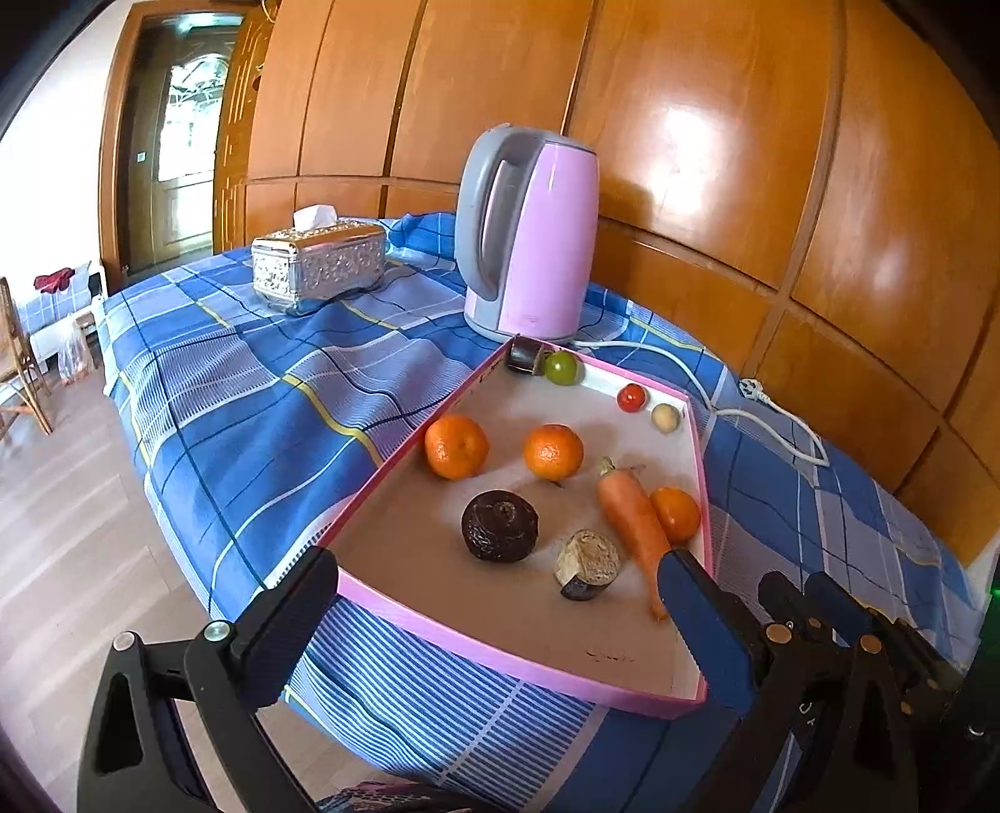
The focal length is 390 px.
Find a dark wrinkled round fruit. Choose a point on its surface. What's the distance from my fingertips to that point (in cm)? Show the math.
Where the fingertips would meet: at (495, 535), depth ≈ 13.1 cm
Dark wrinkled round fruit: at (500, 524), depth ≈ 19.2 cm
Ahead = object depth − fingertip depth = 19.2 − 13.1 = 6.1 cm
Right of the fingertips ≈ 0.2 cm
Down from the fingertips ≈ 1.1 cm
Total distance = √(ahead² + right² + down²) = √(6.1² + 0.2² + 1.1²) = 6.2 cm
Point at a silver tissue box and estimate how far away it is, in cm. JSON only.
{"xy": [319, 266], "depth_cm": 41.1}
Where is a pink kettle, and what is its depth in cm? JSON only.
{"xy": [532, 238], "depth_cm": 35.3}
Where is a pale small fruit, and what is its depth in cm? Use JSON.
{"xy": [664, 418], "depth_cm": 32.8}
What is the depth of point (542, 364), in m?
0.364
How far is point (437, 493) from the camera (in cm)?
22.8
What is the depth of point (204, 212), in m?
2.025
